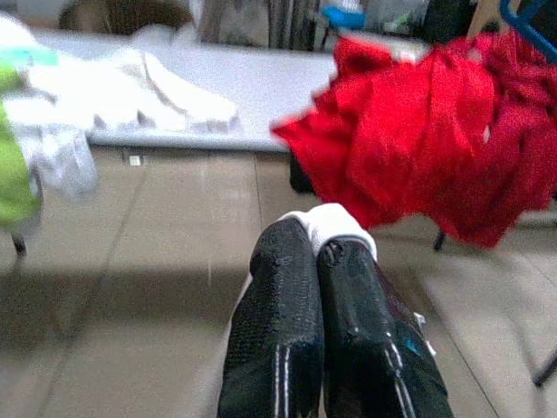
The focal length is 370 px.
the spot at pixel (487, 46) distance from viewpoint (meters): 0.556
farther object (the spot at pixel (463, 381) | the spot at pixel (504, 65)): spot at pixel (463, 381)
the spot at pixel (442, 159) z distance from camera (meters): 0.466
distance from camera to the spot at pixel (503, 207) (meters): 0.508
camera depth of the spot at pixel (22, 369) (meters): 0.884
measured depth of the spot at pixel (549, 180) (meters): 0.495
